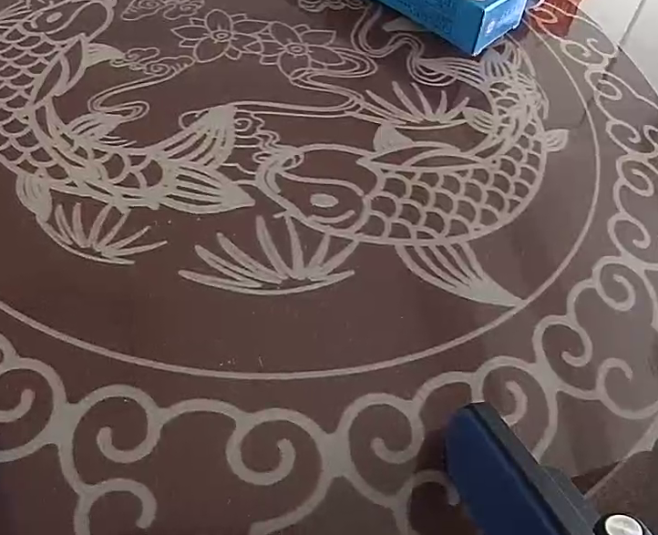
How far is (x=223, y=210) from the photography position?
146 millimetres

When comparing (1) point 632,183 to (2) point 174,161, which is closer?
(2) point 174,161

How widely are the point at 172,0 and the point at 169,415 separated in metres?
0.163

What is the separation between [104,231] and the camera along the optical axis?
136 millimetres

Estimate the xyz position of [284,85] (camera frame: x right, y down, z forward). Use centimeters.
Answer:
(-1.3, -6.0, 17.7)

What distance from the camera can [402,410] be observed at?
0.410 feet

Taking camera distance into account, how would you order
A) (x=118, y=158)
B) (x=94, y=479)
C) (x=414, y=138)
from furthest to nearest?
(x=414, y=138)
(x=118, y=158)
(x=94, y=479)

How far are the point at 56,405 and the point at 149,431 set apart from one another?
22mm

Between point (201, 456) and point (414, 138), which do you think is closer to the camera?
point (201, 456)

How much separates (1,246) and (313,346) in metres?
0.084

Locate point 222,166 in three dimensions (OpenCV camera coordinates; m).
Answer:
(-0.029, -0.028, 0.154)

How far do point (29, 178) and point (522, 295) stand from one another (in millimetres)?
141

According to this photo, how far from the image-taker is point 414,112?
0.592 ft

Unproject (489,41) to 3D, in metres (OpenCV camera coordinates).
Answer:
(0.066, -0.086, 0.202)

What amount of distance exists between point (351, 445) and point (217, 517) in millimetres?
32

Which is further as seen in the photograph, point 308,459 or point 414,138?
point 414,138

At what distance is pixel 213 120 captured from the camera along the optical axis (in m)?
0.163

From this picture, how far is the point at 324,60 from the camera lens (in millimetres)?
188

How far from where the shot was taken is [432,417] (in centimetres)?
12.6

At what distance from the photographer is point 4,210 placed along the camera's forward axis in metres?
0.133

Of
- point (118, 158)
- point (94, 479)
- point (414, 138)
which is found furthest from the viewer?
point (414, 138)

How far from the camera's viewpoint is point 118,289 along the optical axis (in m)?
0.128

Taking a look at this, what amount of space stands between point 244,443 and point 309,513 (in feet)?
0.067
